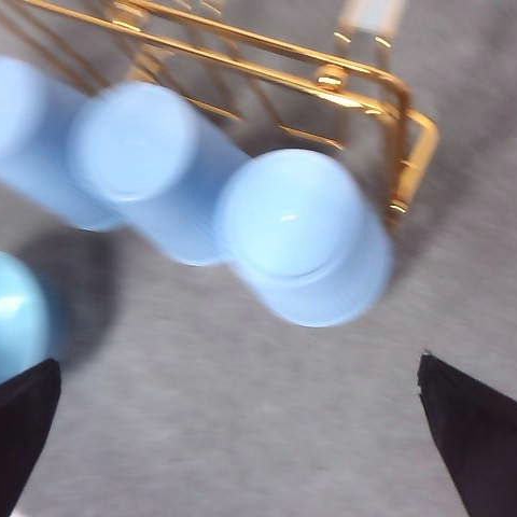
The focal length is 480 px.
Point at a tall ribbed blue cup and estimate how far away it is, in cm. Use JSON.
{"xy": [148, 155], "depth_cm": 21.3}
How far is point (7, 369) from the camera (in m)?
0.384
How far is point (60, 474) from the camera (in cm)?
37.2
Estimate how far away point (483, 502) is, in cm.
9.6
